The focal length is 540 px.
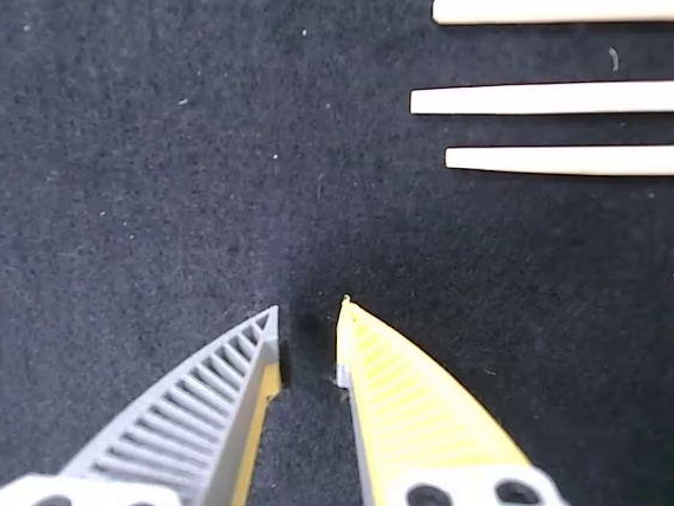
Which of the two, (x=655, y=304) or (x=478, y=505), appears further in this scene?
(x=655, y=304)

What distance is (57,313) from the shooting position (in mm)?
129

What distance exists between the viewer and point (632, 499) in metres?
0.123

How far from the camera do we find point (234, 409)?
9.1cm

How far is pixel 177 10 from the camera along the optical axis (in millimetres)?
116

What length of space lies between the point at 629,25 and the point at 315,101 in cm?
6.4

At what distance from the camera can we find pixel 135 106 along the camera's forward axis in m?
0.120

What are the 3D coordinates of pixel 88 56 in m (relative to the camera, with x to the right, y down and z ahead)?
(-0.057, -0.045, 0.119)

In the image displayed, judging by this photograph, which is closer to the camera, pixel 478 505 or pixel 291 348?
pixel 478 505

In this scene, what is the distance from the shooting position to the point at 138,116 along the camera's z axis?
120mm

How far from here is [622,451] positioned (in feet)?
0.398

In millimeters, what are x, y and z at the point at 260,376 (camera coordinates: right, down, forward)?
(-15, 24, 104)

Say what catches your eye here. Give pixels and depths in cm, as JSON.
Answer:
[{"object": "loose chopsticks", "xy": [562, 101], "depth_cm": 11.1}]

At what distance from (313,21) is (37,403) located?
113 millimetres

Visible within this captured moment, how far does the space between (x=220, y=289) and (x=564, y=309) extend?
76 mm

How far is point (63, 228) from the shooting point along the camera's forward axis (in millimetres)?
125

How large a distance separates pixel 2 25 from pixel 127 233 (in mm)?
56
